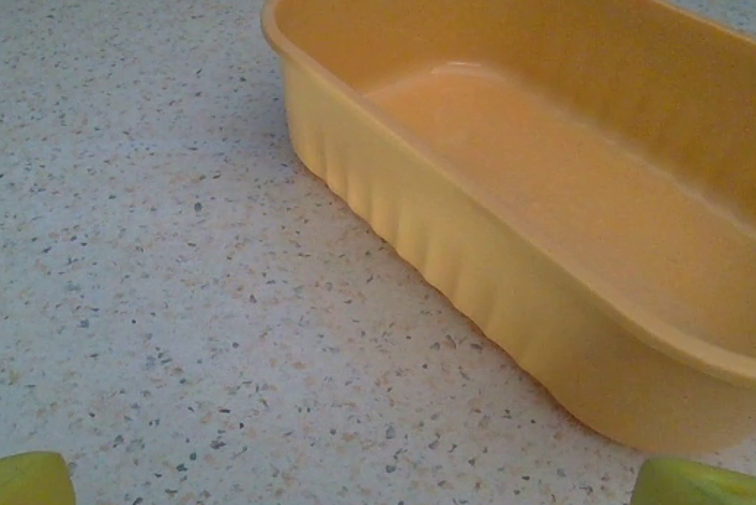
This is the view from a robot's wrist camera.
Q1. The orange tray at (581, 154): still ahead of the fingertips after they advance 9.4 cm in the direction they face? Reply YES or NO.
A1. YES

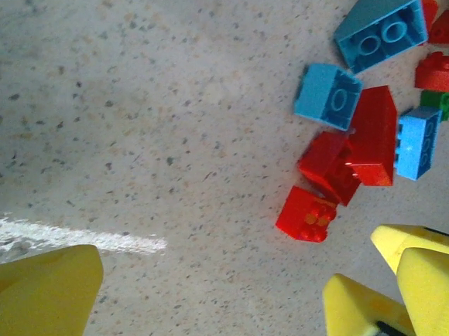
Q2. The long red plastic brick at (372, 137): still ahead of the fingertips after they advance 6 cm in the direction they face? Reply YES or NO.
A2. YES

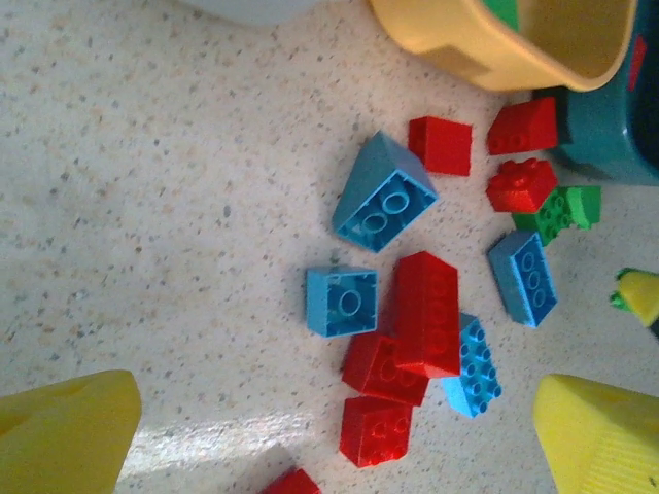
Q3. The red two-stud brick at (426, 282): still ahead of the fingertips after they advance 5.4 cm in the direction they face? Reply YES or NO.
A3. YES

